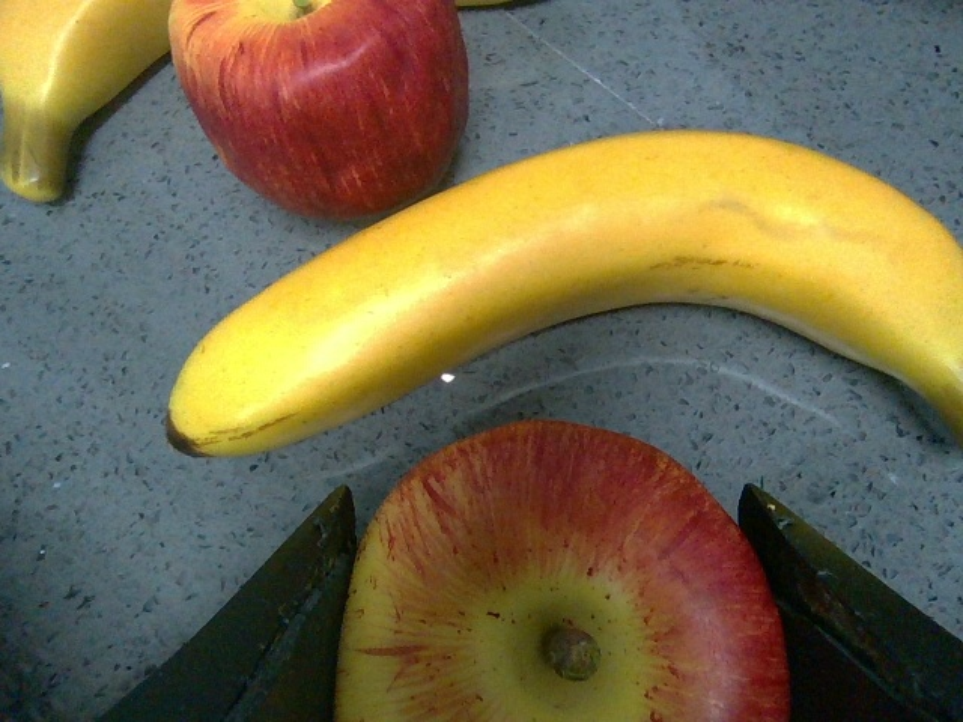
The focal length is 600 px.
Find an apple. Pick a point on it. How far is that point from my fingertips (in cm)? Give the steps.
Where the fingertips would meet: at (533, 496), depth ≈ 10.2 cm
Apple: at (565, 588), depth ≈ 7.6 cm
Ahead = object depth − fingertip depth = 7.6 − 10.2 = -2.6 cm
Right of the fingertips ≈ 0.2 cm
Down from the fingertips ≈ 0.6 cm
Straight-line distance = √(ahead² + right² + down²) = √((-2.6)² + 0.2² + 0.6²) = 2.7 cm
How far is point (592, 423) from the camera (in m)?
0.151
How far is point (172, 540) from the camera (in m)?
0.147
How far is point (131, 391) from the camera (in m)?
0.161
